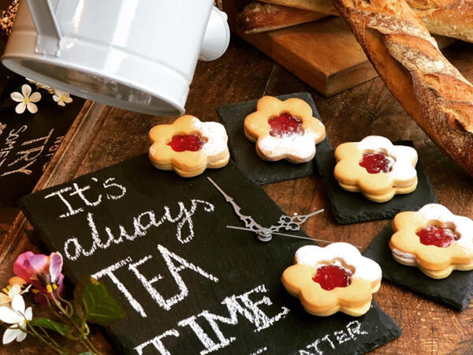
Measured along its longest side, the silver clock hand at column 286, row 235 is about 10.8 centimetres.
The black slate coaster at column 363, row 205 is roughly 9.3 centimetres across.
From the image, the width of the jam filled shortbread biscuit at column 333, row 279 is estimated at 7.4 centimetres.
